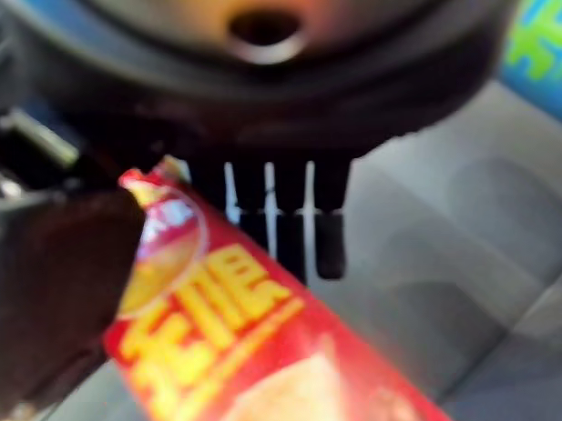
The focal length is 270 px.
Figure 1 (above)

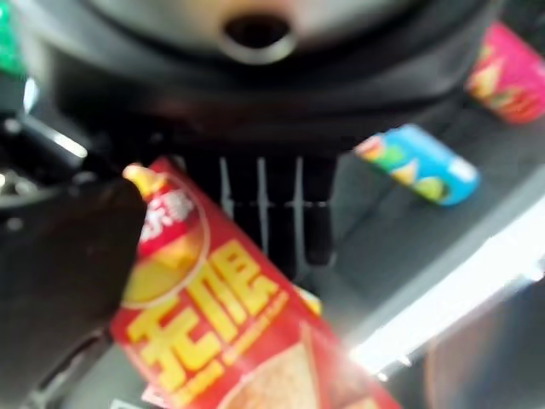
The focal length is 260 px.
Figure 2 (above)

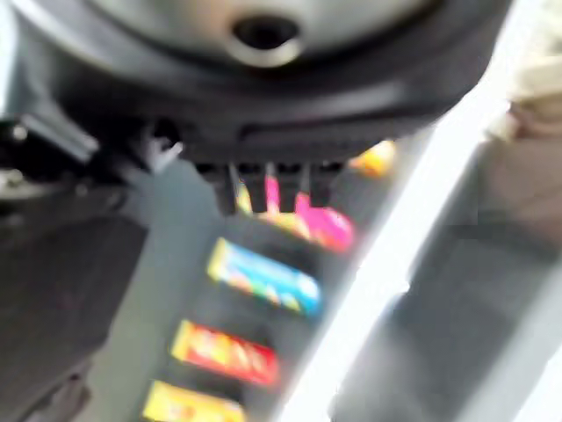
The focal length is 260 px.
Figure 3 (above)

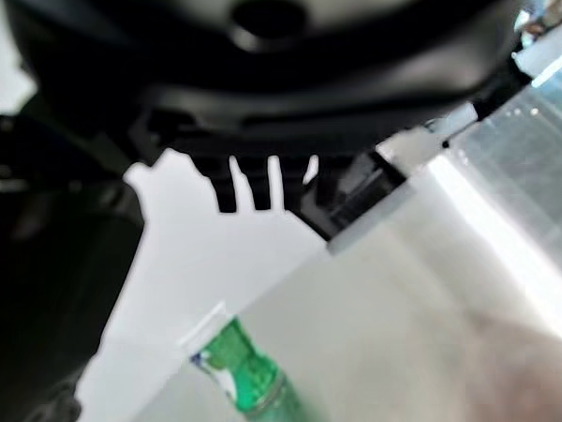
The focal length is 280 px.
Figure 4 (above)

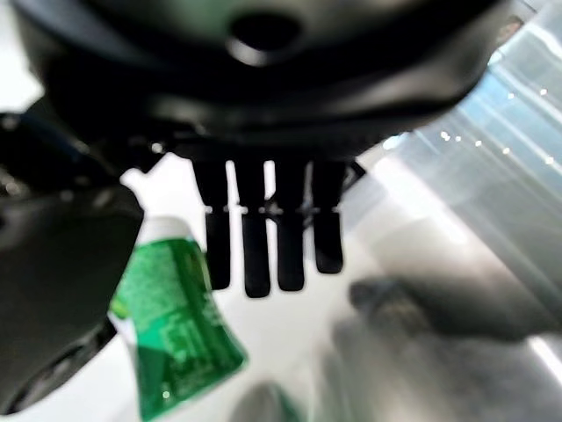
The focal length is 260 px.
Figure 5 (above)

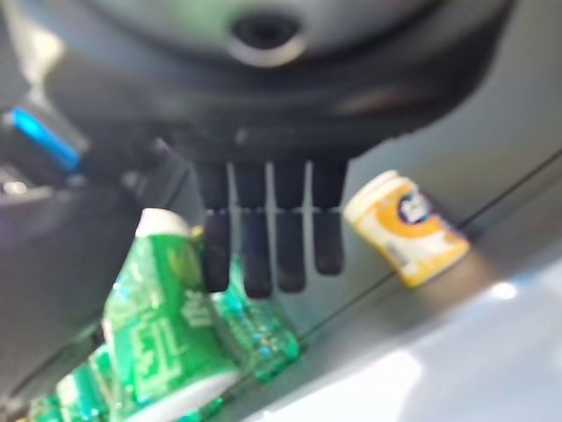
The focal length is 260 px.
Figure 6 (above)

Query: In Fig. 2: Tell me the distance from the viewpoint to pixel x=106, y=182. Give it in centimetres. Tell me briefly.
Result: Maybe 6 centimeters.
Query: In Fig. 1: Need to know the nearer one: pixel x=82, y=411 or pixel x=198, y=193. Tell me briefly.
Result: pixel x=198, y=193
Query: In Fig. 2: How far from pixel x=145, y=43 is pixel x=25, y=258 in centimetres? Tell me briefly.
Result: Somewhere around 5 centimeters.
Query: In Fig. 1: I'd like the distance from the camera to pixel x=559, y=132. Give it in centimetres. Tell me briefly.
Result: 21 centimeters from the camera.
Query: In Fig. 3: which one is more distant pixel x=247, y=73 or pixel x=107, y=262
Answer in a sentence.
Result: Pixel x=107, y=262, it's more distant.
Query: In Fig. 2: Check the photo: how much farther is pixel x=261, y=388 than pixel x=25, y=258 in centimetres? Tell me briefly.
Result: Just about 2 centimeters.
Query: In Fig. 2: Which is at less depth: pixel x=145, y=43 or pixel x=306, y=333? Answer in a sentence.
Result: Pixel x=145, y=43 is closest.
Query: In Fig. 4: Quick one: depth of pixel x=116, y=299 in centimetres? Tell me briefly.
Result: About 7 centimeters from the camera.
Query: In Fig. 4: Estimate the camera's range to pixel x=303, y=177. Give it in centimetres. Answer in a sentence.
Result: The depth is 11 centimeters.
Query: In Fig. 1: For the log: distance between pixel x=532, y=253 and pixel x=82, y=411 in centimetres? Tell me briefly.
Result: About 37 centimeters.
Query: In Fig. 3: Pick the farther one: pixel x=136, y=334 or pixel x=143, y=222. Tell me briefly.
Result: Probably pixel x=136, y=334.
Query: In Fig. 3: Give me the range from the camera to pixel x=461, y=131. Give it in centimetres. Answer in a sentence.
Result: It's roughly 33 centimeters from the lens.
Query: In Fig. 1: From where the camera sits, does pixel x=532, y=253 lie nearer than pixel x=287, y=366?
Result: no
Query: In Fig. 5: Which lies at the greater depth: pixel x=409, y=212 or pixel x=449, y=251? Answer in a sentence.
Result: I'd go with pixel x=409, y=212.
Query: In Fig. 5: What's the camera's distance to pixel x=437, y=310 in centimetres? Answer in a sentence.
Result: The camera is 15 centimeters from pixel x=437, y=310.
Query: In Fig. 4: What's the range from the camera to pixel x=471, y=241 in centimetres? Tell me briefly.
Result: Estimated at 22 centimeters.
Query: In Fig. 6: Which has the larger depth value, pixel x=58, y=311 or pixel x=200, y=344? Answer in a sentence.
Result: It would be pixel x=200, y=344.
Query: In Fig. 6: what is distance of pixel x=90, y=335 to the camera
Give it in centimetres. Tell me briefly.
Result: Roughly 6 centimeters from the viewpoint.
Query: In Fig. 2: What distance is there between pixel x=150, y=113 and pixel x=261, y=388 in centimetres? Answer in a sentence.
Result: I get 8 centimeters.
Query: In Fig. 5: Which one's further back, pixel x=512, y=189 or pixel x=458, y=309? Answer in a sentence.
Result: Pixel x=512, y=189 is the more distant one.
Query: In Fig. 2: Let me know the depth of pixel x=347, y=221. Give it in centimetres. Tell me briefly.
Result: Close to 50 centimeters.
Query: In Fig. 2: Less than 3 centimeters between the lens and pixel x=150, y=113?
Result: no
